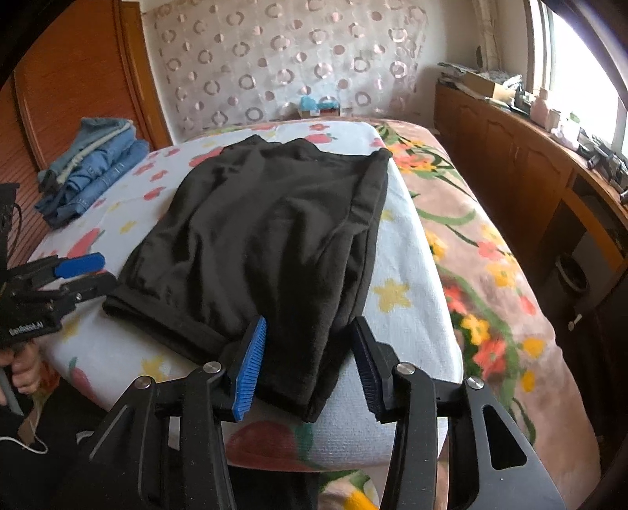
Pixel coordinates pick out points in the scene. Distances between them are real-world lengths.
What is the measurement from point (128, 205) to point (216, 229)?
0.704ft

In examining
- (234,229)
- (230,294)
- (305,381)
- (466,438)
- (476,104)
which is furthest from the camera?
(476,104)

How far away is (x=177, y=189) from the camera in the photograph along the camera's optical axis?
22.3 cm

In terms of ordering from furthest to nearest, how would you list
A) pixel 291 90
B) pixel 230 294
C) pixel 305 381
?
pixel 291 90
pixel 230 294
pixel 305 381

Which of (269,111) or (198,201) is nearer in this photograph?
(198,201)

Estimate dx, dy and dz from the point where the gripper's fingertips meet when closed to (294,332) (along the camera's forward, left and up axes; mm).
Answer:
(-14, 7, 1)

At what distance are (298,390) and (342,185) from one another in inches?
6.75

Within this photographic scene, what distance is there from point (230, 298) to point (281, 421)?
7.4 centimetres

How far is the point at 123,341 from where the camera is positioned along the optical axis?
0.13m

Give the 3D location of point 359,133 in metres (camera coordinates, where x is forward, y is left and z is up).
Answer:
(0.337, -0.082, 0.199)

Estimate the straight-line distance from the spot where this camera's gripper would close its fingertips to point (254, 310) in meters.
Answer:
0.03

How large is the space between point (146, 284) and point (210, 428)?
0.12 meters

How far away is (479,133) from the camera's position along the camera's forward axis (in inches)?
42.17

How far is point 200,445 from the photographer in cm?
4.3

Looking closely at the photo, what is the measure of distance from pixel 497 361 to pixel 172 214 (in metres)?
0.53

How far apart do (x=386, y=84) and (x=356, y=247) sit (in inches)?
79.80

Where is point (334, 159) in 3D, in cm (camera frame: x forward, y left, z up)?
(26.0, -3.2, 11.6)

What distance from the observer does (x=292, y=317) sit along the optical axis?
121 mm

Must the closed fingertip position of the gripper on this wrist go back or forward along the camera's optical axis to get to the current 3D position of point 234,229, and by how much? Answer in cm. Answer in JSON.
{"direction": "forward", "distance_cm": 4.8}

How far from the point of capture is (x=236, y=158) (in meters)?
0.26

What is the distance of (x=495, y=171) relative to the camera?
1007 mm

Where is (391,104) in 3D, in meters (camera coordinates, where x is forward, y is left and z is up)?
(1.607, -0.698, 1.279)

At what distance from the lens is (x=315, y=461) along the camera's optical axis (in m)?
0.08

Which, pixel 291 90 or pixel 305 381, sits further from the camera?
pixel 291 90

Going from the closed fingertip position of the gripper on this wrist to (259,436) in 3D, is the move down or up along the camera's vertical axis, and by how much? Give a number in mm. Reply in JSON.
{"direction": "down", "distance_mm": 46}

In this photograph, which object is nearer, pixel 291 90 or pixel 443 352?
pixel 443 352

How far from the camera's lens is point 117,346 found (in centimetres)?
12.5
